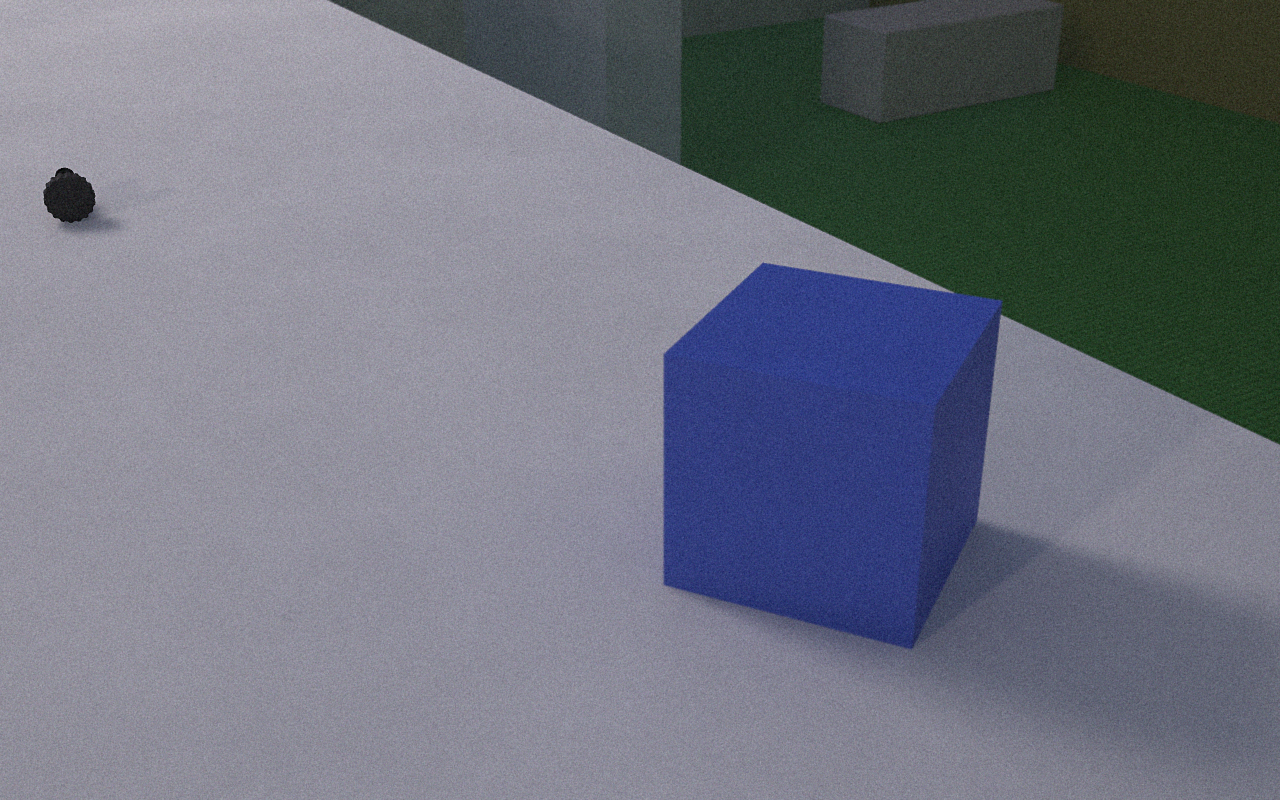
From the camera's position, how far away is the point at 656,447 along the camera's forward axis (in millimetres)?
301

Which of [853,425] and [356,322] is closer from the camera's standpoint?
[853,425]

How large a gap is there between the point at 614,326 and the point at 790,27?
12.810ft

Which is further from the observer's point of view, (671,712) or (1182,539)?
(1182,539)

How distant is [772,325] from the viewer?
0.804 feet

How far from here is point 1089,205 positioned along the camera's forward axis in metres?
2.70

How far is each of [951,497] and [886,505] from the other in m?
0.02

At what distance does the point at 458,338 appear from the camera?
352 millimetres

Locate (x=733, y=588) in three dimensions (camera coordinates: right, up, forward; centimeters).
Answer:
(1.6, -3.3, 24.9)

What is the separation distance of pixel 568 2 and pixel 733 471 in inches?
95.22

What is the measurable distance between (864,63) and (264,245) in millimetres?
2936

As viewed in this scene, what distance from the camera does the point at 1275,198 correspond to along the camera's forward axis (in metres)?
2.73

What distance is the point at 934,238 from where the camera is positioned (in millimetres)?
2550

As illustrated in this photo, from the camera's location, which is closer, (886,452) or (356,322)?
(886,452)

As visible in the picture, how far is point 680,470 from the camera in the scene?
0.798ft

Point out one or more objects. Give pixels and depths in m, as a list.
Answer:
- cube (827,448): 0.229 m

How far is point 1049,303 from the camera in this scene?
2282 mm

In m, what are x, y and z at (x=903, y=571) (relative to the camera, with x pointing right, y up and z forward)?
(0.043, -0.028, 0.232)
